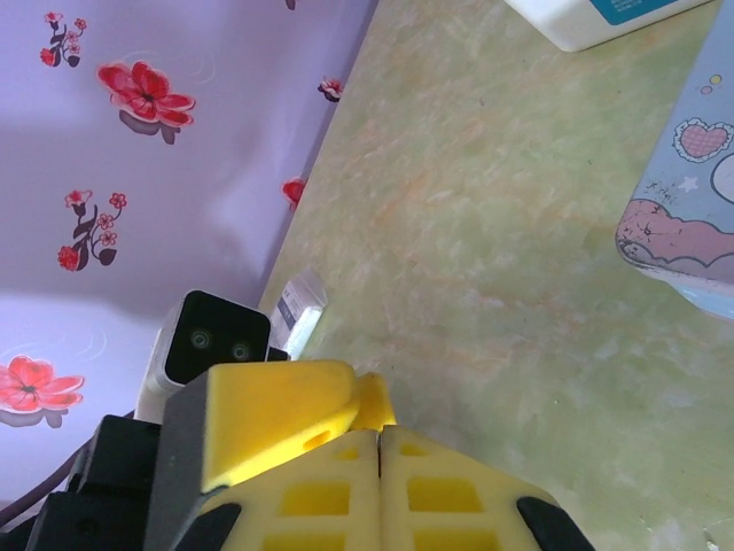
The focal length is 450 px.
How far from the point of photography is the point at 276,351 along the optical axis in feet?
0.68

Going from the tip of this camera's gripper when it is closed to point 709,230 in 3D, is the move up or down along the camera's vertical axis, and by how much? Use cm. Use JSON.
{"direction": "up", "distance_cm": 5.2}

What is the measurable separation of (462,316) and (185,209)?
1.538ft

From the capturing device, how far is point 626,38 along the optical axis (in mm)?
289

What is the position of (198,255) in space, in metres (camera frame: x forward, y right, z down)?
(0.649, -0.249, -0.030)

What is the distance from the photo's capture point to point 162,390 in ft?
0.57

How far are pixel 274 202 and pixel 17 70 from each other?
13.51 inches

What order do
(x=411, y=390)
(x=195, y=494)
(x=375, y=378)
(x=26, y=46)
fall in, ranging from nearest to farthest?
(x=195, y=494), (x=375, y=378), (x=411, y=390), (x=26, y=46)

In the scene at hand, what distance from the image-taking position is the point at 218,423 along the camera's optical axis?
10.4 cm

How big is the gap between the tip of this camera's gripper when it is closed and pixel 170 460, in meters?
0.06

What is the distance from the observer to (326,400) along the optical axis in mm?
106

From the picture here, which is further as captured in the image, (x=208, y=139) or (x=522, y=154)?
(x=208, y=139)

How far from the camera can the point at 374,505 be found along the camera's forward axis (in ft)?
0.21

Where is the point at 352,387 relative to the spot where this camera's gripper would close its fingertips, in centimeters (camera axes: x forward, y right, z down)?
(1.6, -0.6, -1.0)

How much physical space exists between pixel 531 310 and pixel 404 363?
0.381 ft

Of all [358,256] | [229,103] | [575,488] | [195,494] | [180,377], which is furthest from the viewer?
[229,103]

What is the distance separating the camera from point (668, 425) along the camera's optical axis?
0.20 meters

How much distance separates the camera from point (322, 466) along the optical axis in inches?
2.93

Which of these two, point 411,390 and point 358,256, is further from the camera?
point 358,256

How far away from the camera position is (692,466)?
0.19 m

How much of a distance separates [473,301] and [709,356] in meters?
0.15

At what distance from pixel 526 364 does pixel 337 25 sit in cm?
65.5

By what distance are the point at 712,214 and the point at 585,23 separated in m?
0.20

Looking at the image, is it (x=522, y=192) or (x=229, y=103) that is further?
(x=229, y=103)

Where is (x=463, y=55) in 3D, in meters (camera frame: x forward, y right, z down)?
(0.433, 0.092, -0.215)

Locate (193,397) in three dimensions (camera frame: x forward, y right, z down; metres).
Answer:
(0.118, -0.047, 0.032)

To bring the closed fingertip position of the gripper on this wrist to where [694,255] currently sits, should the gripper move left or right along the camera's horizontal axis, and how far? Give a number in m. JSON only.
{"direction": "right", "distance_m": 0.107}
